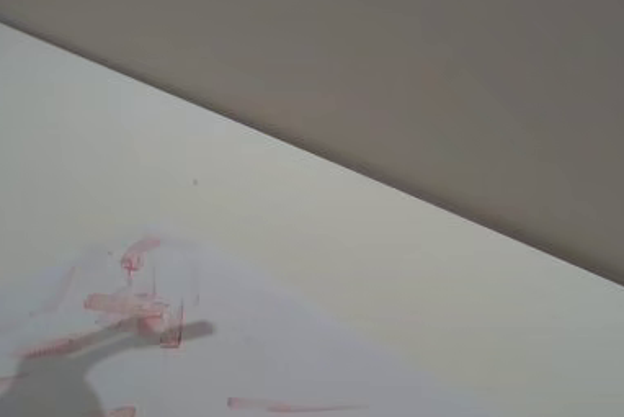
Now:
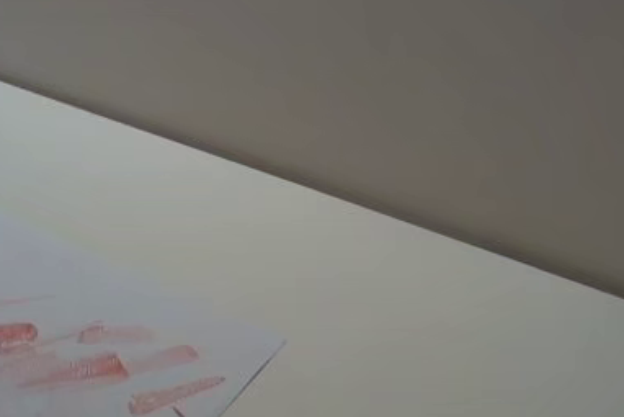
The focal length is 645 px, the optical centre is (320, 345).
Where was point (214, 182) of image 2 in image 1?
[517, 273]
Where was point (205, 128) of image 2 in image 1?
[499, 206]
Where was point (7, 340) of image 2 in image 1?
out of view
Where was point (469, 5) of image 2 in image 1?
out of view
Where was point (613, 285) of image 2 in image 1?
out of view
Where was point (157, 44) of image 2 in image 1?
[462, 112]
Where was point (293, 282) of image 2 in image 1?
out of view
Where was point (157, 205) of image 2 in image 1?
[459, 297]
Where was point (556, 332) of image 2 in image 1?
out of view
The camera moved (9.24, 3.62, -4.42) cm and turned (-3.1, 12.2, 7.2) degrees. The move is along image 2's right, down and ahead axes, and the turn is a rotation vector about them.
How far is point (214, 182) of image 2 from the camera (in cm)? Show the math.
In image 1: (517, 273)
Lens distortion: small
Without the rotation = (517, 273) rotated by (3.1, -12.2, -7.2) degrees = (363, 226)
Disparity in x = 363 - 214 = 149 px
Pixels from centre = 363 - 320 = 43 px
Depth = (focal length · move right - pixels from centre · move ahead) / disparity = (645 · 9.24 - 43 · (-4.42)) / 149 = (5959.8 - (-190.06)) / 149 = 6149.86 / 149 = 41.3 cm
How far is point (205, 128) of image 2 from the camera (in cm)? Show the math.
In image 1: (499, 206)
Lens distortion: small
Without the rotation = (499, 206) rotated by (3.1, -12.2, -7.2) degrees = (339, 162)
Disparity in x = 339 - 205 = 134 px
Pixels from centre = 339 - 320 = 19 px
Depth = (focal length · move right - pixels from centre · move ahead) / disparity = (645 · 9.24 - 19 · (-4.42)) / 134 = (5959.8 - (-83.98)) / 134 = 6043.78 / 134 = 45.1 cm
